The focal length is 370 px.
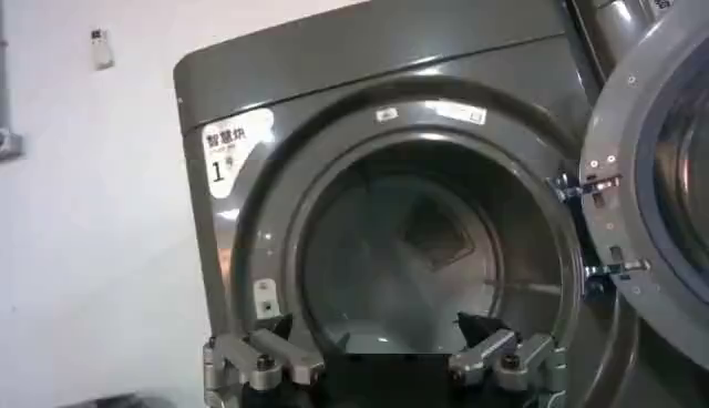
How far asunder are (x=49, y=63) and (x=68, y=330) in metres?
0.220

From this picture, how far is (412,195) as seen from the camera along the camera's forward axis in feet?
0.782

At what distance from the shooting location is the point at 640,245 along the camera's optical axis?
0.560 ft

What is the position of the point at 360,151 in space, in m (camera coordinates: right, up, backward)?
(0.003, 0.033, -0.208)

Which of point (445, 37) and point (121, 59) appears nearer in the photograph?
point (445, 37)

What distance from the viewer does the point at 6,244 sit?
10.95 inches

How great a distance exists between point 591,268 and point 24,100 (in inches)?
16.85

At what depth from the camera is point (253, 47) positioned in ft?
0.770

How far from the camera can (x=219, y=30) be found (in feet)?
0.996

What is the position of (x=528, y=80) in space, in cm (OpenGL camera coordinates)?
(10.0, 7.4, -20.9)

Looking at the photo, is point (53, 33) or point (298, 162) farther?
point (53, 33)

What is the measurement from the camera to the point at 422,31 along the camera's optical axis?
222 millimetres

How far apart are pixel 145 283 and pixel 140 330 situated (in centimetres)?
3.4

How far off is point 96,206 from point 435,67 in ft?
0.881

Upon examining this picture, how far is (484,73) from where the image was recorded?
0.213 metres

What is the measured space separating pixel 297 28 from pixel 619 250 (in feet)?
0.727

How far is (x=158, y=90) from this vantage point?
0.973ft

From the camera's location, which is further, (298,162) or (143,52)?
(143,52)

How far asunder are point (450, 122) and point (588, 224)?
0.290 ft

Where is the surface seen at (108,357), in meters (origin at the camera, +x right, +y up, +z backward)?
(-0.177, -0.106, -0.259)

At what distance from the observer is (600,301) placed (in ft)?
0.618
